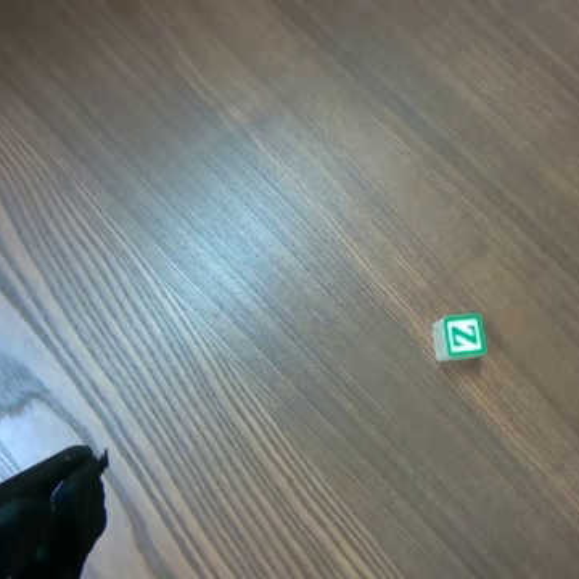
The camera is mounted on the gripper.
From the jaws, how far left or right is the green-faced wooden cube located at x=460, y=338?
0.073 meters to the right.
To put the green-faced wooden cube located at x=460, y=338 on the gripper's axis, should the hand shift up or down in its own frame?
Down.
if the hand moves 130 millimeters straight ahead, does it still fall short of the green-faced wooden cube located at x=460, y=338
Yep.
